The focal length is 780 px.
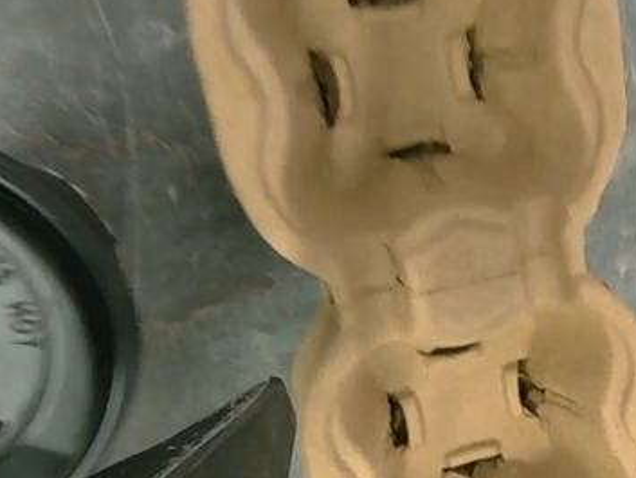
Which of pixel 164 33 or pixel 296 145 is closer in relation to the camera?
pixel 296 145

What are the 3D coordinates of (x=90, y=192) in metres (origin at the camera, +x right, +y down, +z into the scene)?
(-0.071, -0.014, 0.274)

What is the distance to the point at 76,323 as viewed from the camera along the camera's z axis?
162mm

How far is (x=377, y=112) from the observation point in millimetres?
239

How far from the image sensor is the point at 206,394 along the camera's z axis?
28.9cm

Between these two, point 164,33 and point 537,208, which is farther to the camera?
point 164,33

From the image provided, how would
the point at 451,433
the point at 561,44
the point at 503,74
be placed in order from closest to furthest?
the point at 561,44 → the point at 503,74 → the point at 451,433

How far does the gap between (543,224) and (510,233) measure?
1.1 cm

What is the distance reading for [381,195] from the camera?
228mm

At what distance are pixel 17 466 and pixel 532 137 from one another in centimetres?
15.4

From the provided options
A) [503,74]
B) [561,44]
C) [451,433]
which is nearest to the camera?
[561,44]

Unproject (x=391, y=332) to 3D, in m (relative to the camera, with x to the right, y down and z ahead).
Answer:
(0.021, 0.026, 0.212)

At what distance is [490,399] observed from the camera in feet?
0.843

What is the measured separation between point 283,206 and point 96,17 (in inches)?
4.14

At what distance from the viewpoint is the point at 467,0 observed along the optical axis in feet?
0.767

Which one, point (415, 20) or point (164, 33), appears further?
point (164, 33)

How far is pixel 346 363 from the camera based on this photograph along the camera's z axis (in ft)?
0.686

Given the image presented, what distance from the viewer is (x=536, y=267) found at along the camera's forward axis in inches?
8.25

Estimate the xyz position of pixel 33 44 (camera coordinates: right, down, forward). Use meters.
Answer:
(-0.084, -0.058, 0.266)

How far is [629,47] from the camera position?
11.25 inches

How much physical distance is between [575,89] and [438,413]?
0.380ft

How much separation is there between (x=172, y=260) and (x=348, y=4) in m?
0.105

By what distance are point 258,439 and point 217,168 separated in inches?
6.13
